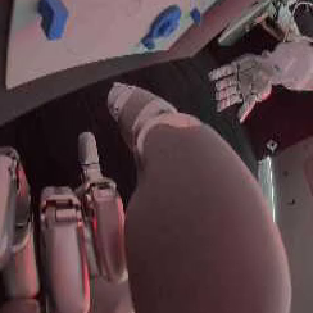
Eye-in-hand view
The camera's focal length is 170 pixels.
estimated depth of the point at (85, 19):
15.1 centimetres
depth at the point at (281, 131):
245.1 centimetres
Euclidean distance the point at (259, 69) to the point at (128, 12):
34.2 centimetres
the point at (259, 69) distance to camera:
37.5 centimetres
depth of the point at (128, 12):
19.2 centimetres
